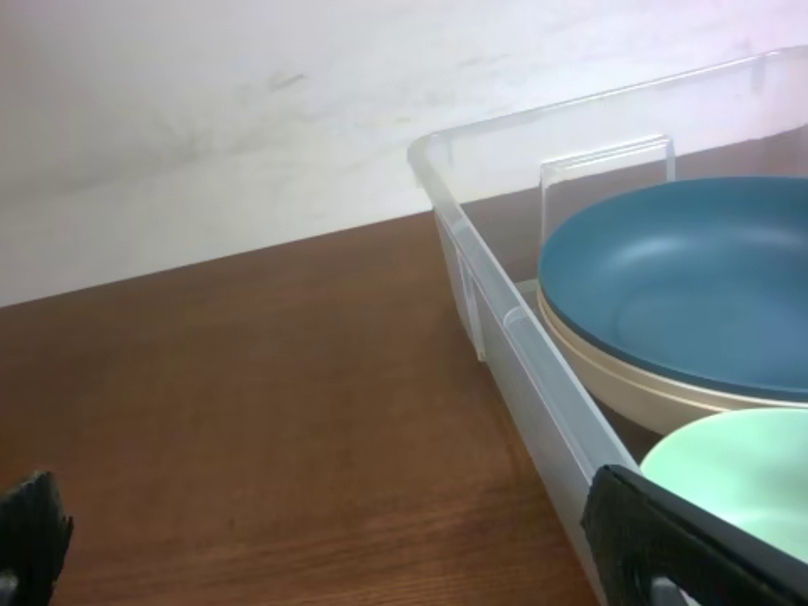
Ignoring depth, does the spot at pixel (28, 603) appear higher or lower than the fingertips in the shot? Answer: lower
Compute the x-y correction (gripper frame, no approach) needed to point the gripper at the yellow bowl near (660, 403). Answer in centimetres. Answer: right: 14.7, then down: 7.4
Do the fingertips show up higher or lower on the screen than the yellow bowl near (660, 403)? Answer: lower
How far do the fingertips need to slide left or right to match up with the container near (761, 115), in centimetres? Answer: right: 29.7
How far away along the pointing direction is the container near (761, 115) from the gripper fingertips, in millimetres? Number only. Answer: 323
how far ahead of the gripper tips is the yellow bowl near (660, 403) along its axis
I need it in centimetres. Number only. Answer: 12.7
